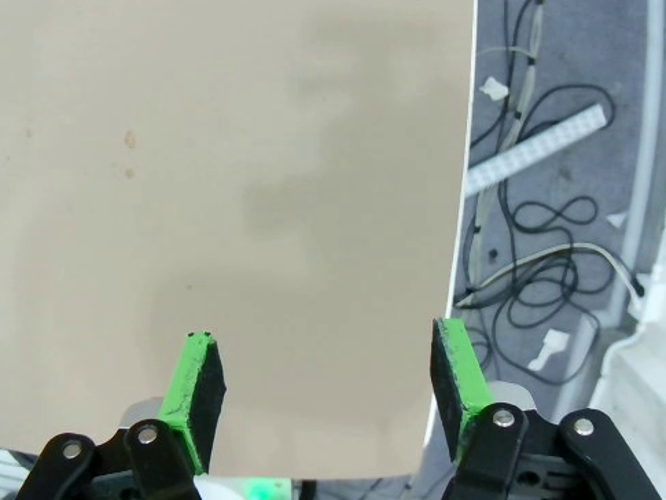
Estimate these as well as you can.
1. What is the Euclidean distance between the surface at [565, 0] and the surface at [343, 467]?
127.2 cm
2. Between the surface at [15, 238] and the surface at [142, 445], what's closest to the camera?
the surface at [142, 445]
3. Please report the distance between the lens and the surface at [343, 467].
40.3 cm
